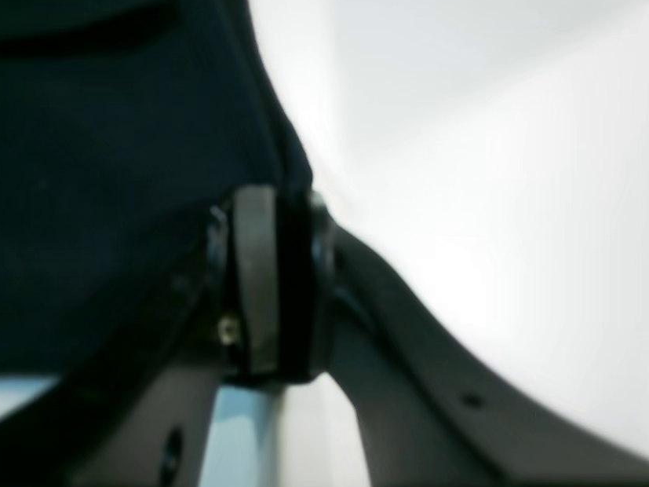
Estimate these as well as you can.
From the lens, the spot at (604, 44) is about 183mm away.
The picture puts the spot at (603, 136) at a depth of 173mm.
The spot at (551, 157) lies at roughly 165mm from the camera.
